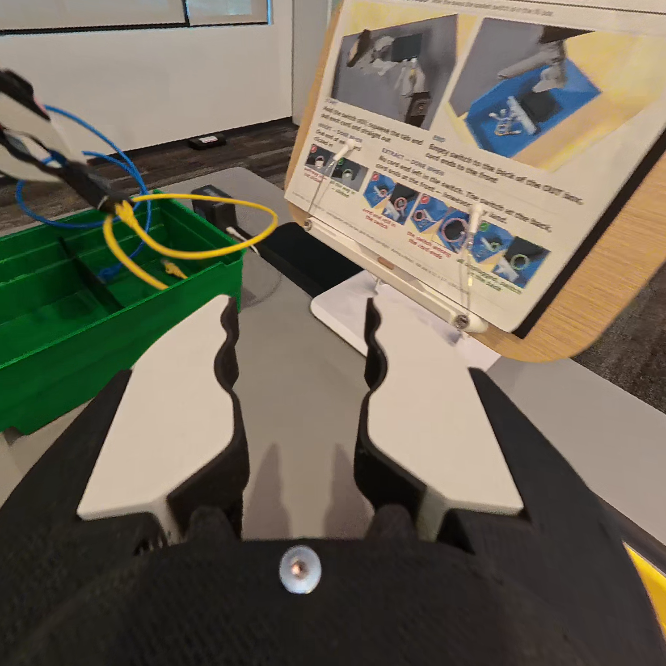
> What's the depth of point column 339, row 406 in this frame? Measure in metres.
I'd say 0.399 metres.
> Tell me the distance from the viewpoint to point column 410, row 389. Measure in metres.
The depth is 0.088 metres.
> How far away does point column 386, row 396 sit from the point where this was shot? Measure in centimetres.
Around 8.6 centimetres.
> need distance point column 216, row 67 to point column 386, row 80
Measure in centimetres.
Close to 311.6 centimetres.
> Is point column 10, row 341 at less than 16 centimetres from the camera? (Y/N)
N.
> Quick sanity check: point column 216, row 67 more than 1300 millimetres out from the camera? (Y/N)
Y.
